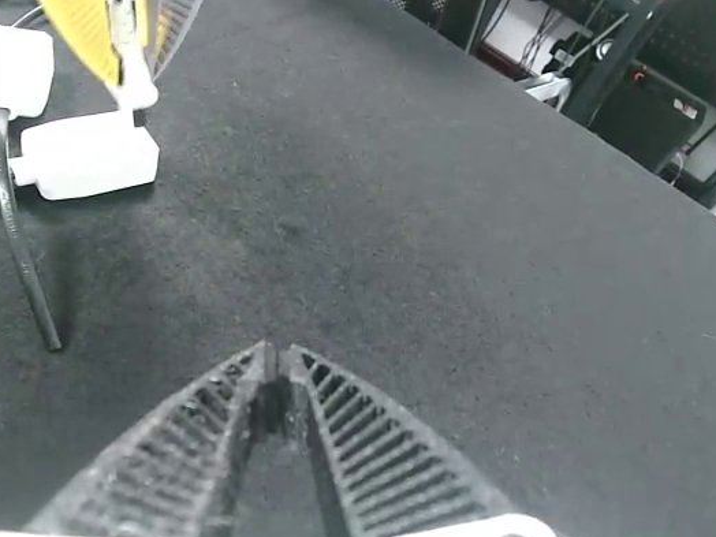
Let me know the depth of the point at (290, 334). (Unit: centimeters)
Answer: 24.3 centimeters
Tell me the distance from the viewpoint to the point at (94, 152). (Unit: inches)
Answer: 10.0 inches
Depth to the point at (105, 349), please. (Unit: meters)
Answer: 0.217 meters
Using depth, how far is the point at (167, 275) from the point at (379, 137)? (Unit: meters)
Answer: 0.152 meters
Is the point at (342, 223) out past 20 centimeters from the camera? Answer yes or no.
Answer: yes
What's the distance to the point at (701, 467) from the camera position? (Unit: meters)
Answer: 0.264 meters
